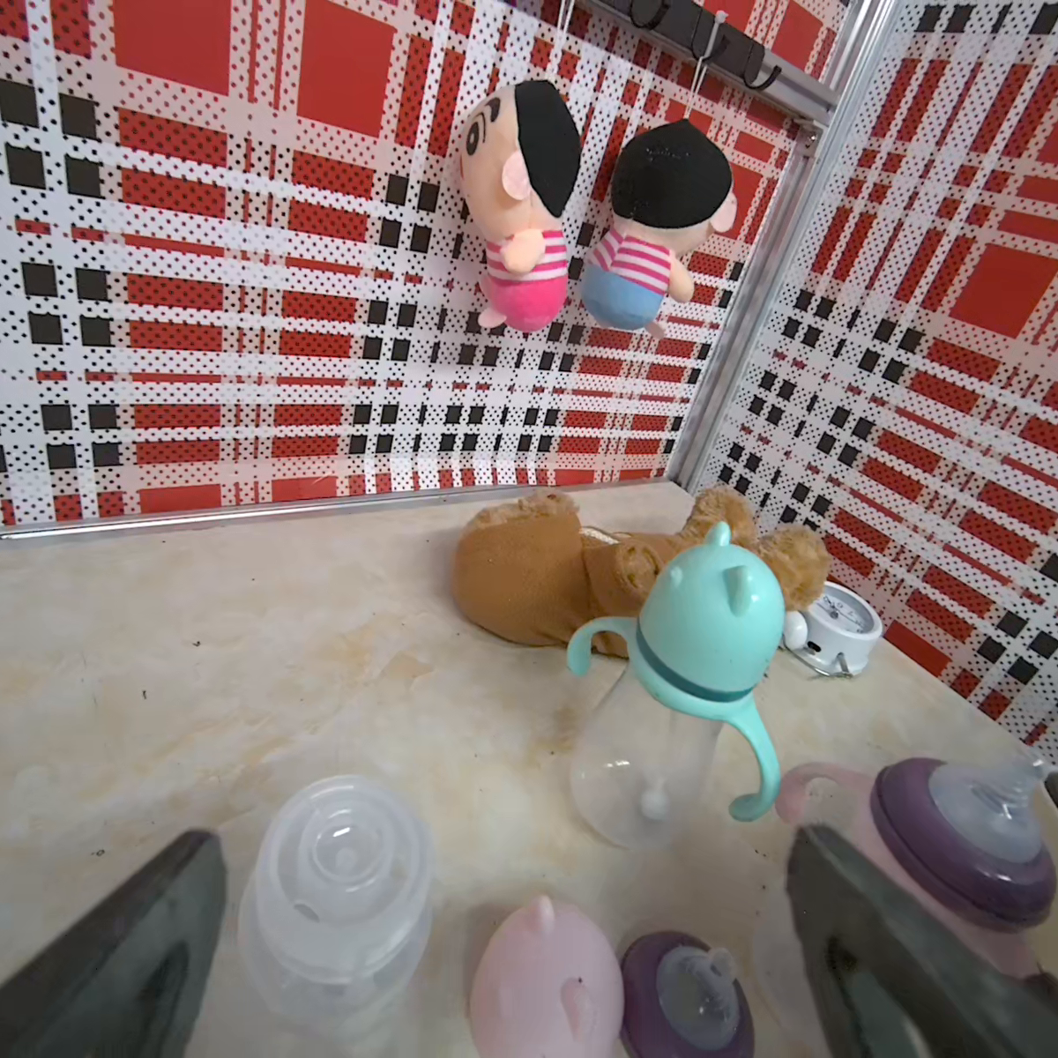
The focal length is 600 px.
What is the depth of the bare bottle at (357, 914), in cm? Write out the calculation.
Actual size ≈ 5.6 cm
Endpoints: (255, 865), (426, 948)
Size in pixels = √((426 - 255)² + (948 - 865)²) = 190 px
Depth = focal length · actual size / size in pixels = 600 · 5.6 / 190 = 17.7 cm
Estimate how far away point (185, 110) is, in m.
0.411
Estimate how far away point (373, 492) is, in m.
0.668
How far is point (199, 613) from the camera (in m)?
0.430
